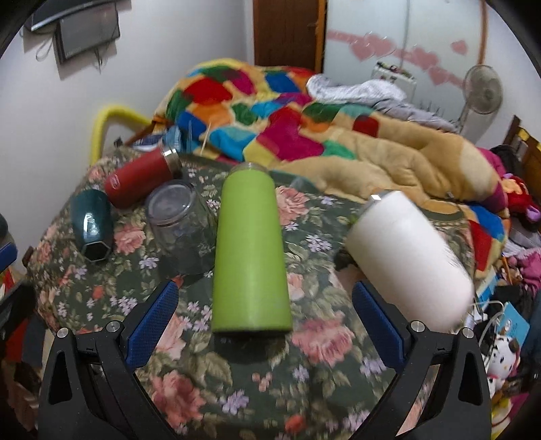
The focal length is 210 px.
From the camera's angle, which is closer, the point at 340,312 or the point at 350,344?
the point at 350,344

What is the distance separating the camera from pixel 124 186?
25.5cm

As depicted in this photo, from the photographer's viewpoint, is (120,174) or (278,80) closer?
(120,174)

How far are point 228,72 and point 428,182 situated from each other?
2.555 ft

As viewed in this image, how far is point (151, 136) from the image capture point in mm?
639

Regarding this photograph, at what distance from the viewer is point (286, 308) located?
146 mm

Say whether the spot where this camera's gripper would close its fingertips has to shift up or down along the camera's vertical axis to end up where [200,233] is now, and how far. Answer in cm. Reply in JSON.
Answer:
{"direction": "up", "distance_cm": 2.8}

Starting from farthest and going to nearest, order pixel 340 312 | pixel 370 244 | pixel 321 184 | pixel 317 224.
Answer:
1. pixel 321 184
2. pixel 317 224
3. pixel 340 312
4. pixel 370 244

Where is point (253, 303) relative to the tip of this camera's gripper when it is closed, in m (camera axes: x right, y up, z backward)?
(-0.009, -0.019, -0.009)

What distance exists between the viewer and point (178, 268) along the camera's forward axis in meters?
0.213

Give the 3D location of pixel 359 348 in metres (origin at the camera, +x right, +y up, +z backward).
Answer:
(0.093, -0.121, -0.163)

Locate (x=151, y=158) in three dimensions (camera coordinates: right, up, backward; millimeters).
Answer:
(-167, 98, -269)

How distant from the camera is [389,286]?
0.500 feet

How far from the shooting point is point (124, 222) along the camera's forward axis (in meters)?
0.270

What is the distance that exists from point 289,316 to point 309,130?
53.5cm

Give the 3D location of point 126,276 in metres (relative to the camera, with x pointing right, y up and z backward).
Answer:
(-0.174, -0.067, -0.218)

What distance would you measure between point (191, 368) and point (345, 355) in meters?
0.149

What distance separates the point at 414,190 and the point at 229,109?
22.80 inches

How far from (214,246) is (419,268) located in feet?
0.647

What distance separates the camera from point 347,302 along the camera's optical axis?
19.2cm

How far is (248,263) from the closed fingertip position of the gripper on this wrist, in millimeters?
34

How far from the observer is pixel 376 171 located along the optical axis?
449 mm

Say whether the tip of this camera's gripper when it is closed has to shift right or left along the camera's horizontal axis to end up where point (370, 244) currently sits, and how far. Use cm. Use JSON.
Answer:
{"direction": "right", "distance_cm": 9.0}

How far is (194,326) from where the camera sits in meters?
0.185

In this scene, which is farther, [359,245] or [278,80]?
[278,80]

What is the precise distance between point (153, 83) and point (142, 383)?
169.5cm

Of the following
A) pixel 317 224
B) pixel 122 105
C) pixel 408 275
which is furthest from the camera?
pixel 122 105
